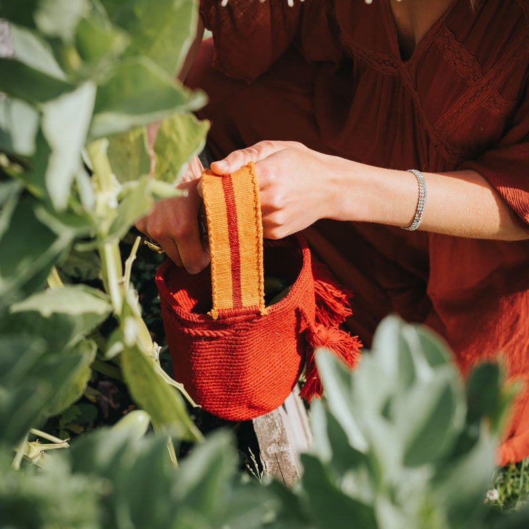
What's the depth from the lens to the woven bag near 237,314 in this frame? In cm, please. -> 77.4 cm or so.
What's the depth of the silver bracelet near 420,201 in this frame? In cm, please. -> 88.4 cm or so.
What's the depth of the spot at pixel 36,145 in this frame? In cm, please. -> 44.5 cm or so.
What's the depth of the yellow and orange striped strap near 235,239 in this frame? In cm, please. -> 75.8 cm or so.
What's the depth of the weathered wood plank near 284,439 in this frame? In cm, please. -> 97.7 cm or so.
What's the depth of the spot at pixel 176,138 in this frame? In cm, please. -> 49.8 cm or so.
